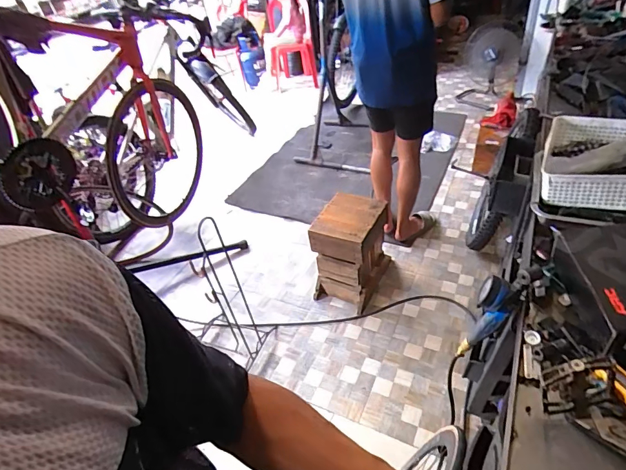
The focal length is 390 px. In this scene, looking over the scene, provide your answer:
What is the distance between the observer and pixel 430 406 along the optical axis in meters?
1.45

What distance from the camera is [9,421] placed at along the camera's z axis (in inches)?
7.43

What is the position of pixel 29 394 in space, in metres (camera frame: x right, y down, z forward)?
(-0.140, 0.079, 0.197)

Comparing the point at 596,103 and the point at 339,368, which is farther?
the point at 339,368

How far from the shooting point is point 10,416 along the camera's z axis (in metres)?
0.19

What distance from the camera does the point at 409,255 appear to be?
2.01 meters

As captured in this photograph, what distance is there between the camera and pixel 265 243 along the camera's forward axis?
2.25 metres

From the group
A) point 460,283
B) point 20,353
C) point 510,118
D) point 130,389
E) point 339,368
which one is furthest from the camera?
point 510,118

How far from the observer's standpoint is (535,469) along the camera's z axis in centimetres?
52.7

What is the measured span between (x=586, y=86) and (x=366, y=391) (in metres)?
1.28

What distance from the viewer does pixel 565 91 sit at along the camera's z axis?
127.0 centimetres

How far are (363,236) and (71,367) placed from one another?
54.63 inches

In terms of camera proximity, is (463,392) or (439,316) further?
(439,316)

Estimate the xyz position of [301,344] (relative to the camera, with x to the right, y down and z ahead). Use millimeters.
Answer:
(-51, 472, 1697)

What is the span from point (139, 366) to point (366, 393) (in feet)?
4.59

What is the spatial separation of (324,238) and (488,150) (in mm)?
1260

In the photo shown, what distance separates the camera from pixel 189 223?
2.47 m

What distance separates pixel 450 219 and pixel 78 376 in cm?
212.8

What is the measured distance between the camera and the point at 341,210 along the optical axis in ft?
5.61

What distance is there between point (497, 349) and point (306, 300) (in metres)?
0.92

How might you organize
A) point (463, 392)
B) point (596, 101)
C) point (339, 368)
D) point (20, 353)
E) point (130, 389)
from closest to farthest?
1. point (20, 353)
2. point (130, 389)
3. point (596, 101)
4. point (463, 392)
5. point (339, 368)

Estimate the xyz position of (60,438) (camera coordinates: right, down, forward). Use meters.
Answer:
(-0.129, 0.104, 0.204)

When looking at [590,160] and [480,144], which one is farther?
[480,144]
